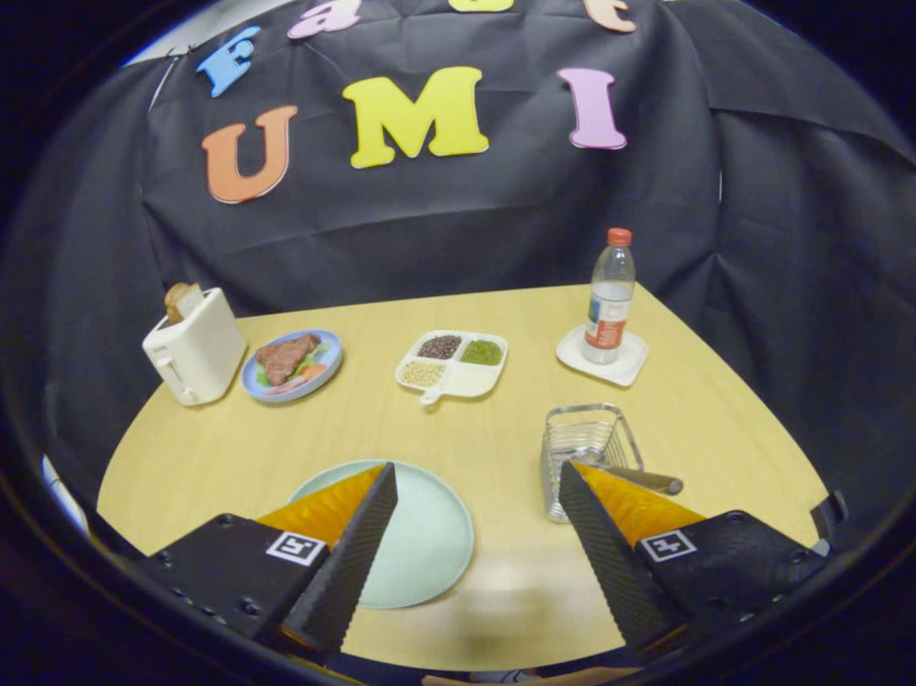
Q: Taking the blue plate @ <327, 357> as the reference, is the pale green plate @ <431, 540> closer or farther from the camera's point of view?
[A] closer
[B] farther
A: [A] closer
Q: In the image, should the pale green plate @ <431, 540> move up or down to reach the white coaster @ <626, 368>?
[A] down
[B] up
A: [B] up
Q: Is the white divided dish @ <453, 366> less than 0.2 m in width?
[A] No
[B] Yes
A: [B] Yes
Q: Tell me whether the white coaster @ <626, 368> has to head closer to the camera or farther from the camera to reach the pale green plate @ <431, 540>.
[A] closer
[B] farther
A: [A] closer
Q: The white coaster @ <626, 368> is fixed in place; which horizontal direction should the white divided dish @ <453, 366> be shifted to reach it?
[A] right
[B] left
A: [A] right
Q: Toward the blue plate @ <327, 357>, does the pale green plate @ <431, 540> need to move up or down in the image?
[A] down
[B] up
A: [B] up
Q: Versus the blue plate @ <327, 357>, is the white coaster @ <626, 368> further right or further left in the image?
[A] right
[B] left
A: [A] right
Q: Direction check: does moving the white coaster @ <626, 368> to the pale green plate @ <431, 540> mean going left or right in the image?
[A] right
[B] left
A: [B] left
